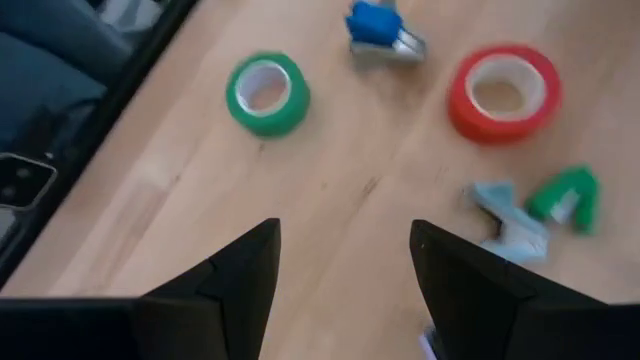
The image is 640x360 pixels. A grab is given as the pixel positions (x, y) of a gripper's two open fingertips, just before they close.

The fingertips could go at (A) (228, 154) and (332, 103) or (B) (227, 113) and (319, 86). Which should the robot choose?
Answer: B

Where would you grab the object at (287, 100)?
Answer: [[231, 133], [313, 68]]

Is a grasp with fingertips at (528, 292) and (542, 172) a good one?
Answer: No

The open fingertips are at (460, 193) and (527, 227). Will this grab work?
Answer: No

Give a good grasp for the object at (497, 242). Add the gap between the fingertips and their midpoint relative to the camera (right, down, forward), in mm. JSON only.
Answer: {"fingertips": [[497, 163], [507, 290]], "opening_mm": 77, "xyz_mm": [112, 27, 197]}

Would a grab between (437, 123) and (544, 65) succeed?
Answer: Yes

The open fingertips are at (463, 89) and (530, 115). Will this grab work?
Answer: No

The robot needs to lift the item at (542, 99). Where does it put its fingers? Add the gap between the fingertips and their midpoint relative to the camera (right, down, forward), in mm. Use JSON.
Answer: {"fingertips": [[439, 75], [560, 131]], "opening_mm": 84, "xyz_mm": [119, -52, 215]}

